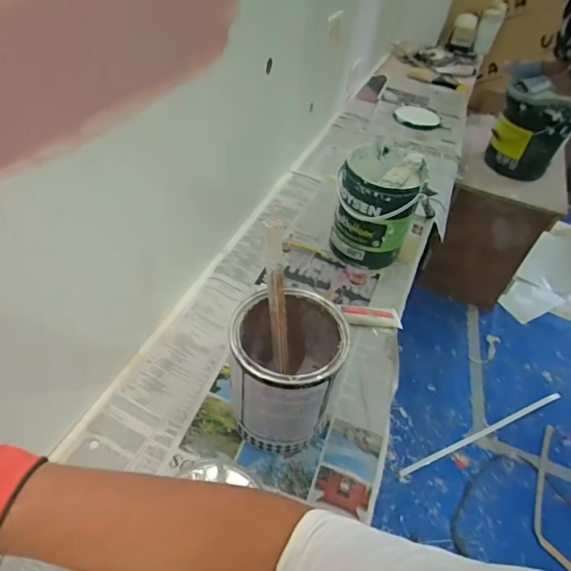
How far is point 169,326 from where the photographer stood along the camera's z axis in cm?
81.7

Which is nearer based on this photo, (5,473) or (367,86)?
(5,473)

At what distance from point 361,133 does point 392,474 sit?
3.893 feet

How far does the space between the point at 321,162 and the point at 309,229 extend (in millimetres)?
324

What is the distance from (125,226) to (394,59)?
1.804 meters

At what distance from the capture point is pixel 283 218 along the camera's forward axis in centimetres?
112.0

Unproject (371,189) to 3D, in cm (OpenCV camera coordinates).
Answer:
(16.7, -18.7, 84.8)

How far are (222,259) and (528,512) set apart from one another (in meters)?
1.402

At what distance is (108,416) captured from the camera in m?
0.688

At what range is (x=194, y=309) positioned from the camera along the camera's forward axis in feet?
2.785

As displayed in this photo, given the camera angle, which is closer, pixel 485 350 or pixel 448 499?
pixel 448 499

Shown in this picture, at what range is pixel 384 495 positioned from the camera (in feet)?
5.050

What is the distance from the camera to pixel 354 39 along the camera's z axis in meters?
1.531

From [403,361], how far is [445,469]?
51.9 cm

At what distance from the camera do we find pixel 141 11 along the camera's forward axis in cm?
68.5

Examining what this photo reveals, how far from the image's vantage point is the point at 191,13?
0.699 meters

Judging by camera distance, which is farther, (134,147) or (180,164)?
(180,164)

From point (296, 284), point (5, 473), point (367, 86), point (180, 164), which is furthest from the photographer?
point (367, 86)

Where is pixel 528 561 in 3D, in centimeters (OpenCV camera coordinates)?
(79.8, 90.6, 143.8)

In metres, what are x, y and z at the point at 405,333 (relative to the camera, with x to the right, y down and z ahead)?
(0.599, 0.240, 2.192)

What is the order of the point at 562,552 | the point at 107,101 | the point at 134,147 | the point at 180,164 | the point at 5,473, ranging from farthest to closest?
the point at 562,552
the point at 180,164
the point at 134,147
the point at 107,101
the point at 5,473

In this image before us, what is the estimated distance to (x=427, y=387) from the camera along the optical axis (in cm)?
192.6

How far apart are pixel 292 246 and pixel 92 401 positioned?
1.765ft
